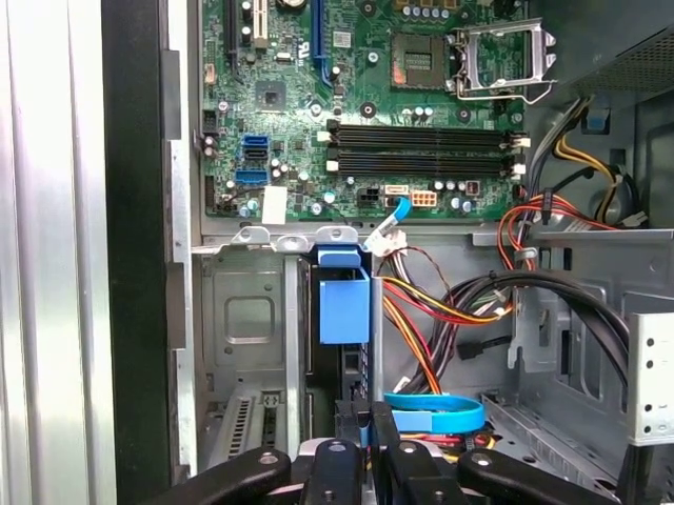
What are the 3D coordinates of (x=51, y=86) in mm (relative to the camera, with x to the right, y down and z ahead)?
(-205, -123, 295)

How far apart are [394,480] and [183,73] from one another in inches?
5.80

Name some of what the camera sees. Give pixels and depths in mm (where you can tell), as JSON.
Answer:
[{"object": "disk", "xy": [344, 305], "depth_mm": 169}, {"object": "cables", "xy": [442, 317]}]

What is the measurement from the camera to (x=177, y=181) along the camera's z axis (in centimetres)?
14.9

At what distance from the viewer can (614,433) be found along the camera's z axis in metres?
0.239

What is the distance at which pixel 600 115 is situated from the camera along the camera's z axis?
34.0cm

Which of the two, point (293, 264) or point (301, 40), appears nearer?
point (293, 264)

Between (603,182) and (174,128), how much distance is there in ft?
1.127

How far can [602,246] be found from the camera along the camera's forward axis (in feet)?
0.806

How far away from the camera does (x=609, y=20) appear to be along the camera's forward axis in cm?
24.9

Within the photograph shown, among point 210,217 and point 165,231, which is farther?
point 210,217

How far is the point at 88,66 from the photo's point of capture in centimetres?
29.8

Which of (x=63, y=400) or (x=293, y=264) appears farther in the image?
(x=63, y=400)

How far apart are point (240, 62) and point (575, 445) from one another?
342mm

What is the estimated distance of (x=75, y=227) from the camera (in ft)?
0.994

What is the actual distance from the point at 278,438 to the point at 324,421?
0.267 ft

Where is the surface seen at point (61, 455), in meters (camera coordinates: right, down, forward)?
(-0.207, 0.148, 0.310)

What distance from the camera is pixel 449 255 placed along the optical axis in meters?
0.332
